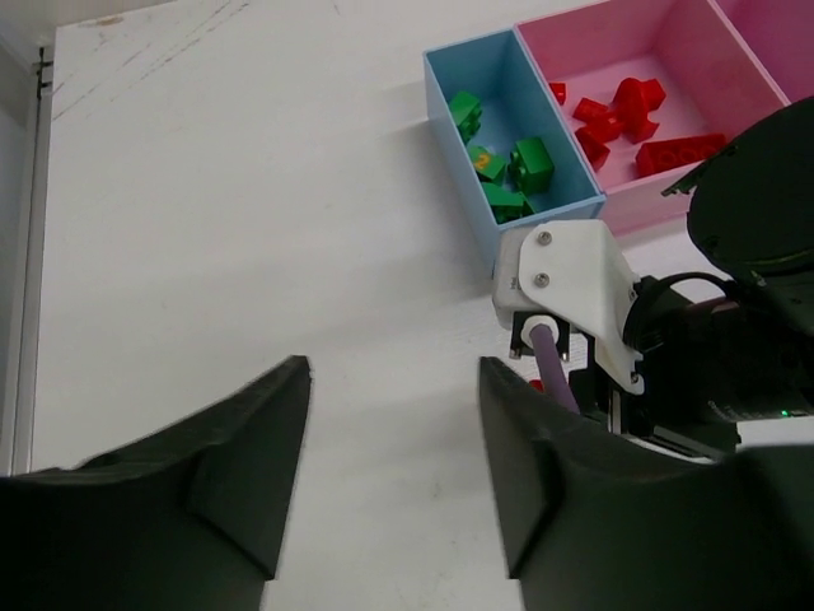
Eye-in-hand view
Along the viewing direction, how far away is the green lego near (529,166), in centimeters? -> Along the camera's viewing axis, the green lego near (529,166) is 37.6 centimeters out.
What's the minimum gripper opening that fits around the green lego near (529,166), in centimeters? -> The estimated width of the green lego near (529,166) is 3.2 centimeters.
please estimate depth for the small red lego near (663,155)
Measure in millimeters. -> Measured from the camera, the small red lego near (663,155) is 385 millimeters away.
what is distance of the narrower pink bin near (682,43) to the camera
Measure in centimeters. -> From the lens, the narrower pink bin near (682,43) is about 41.2 centimeters away.
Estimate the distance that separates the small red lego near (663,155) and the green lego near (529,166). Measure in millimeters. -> The vector from the small red lego near (663,155) to the green lego near (529,166) has a length of 108 millimeters.
